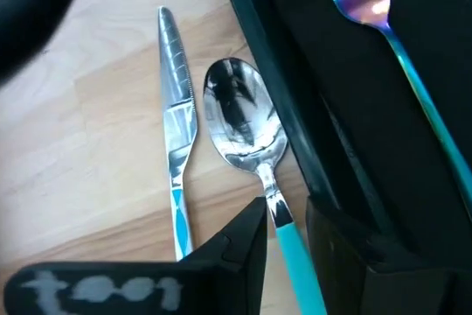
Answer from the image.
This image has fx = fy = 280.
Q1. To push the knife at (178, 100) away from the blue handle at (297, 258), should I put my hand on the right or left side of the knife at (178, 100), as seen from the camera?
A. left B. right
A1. B

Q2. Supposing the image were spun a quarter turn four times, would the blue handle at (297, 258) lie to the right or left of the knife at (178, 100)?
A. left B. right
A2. B

